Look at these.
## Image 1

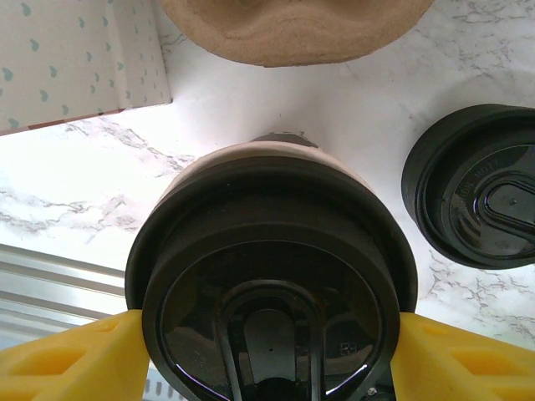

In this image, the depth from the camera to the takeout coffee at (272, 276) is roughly 8.0cm.
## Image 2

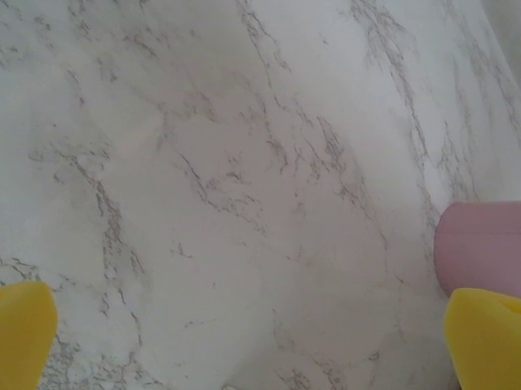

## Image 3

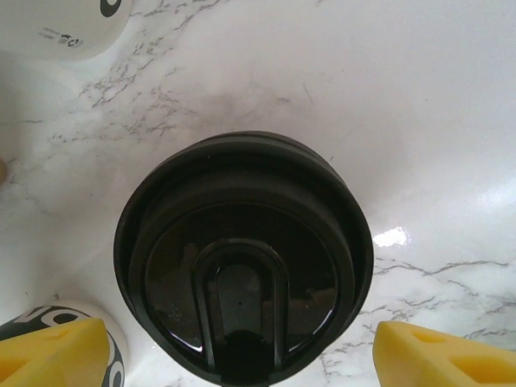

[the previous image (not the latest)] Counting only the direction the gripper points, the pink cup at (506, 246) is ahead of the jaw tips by 19.7cm.
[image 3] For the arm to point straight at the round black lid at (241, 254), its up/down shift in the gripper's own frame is 1.6cm up.
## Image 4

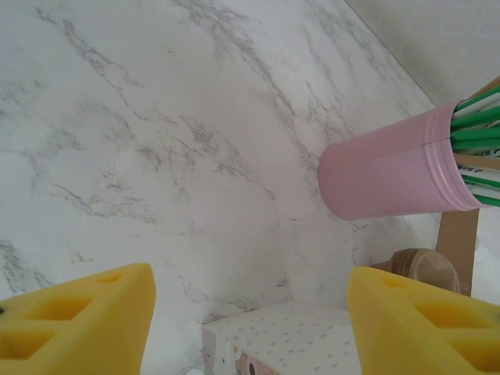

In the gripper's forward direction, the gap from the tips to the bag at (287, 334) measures 7.3cm.
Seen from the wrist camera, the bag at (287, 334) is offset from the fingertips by 2.6cm right.
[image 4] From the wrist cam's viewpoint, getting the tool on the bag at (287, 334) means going down.
